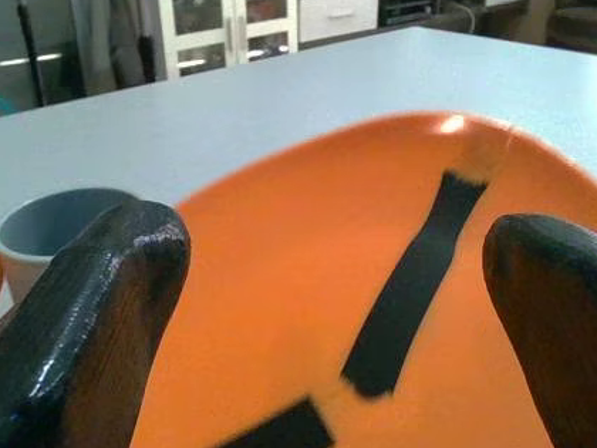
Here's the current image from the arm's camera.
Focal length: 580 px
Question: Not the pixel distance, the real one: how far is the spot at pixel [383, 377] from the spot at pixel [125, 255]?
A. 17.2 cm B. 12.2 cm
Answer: B. 12.2 cm

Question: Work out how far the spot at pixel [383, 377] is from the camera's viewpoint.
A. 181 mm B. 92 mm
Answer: A. 181 mm

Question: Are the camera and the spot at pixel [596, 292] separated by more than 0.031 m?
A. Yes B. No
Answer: A. Yes

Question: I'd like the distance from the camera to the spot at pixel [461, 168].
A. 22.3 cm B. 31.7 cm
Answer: A. 22.3 cm

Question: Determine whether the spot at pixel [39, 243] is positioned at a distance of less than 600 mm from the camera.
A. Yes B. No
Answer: A. Yes

